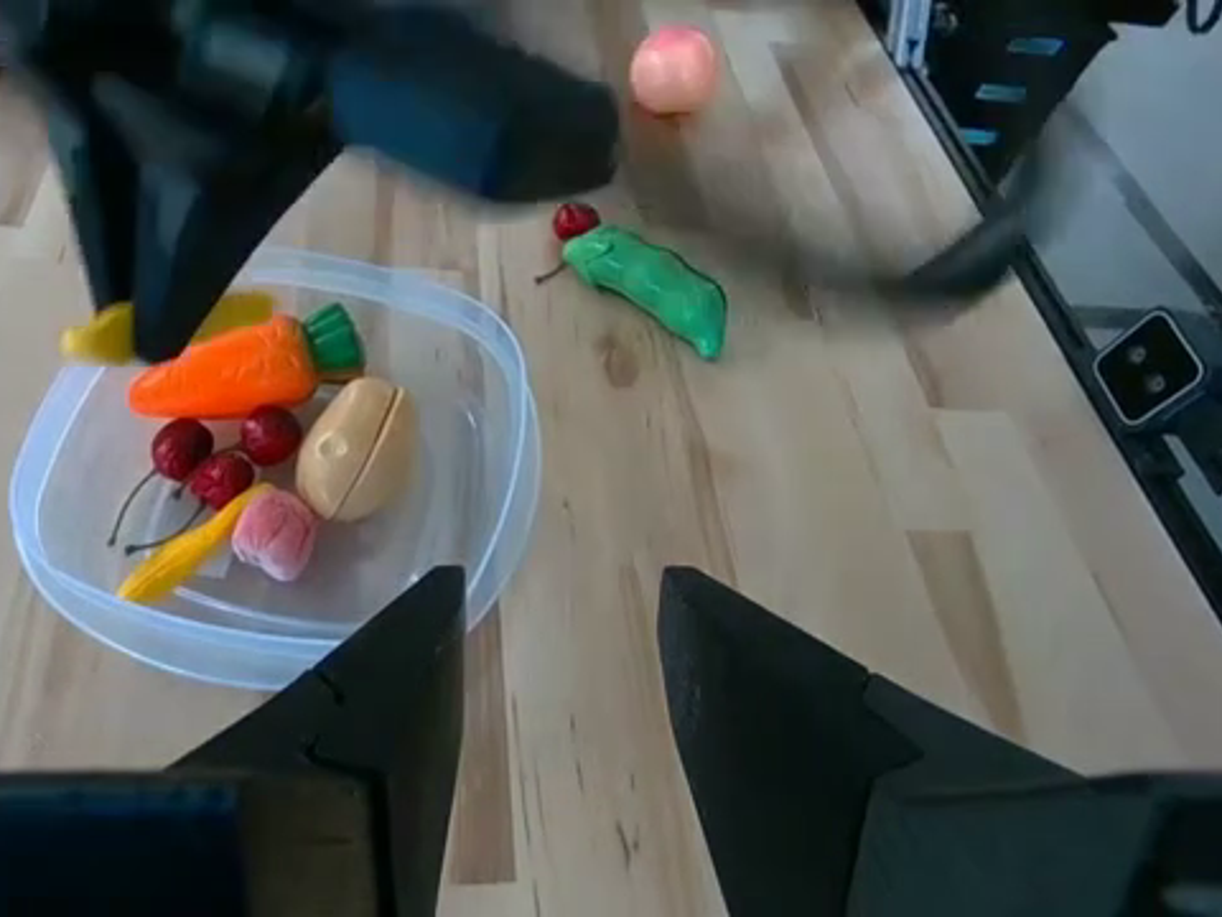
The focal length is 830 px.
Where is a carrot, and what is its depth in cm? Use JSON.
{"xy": [255, 368], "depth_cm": 31.8}
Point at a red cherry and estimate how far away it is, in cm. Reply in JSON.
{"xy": [273, 431], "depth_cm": 31.7}
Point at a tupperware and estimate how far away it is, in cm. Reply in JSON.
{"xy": [245, 627], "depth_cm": 29.4}
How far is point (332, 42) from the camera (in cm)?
16.5
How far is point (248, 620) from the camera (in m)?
0.297
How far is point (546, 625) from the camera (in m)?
0.317
